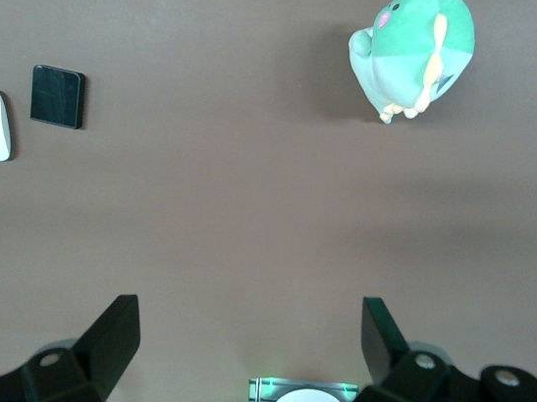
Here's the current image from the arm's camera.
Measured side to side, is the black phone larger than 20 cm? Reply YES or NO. NO
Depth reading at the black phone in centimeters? 56.6 cm
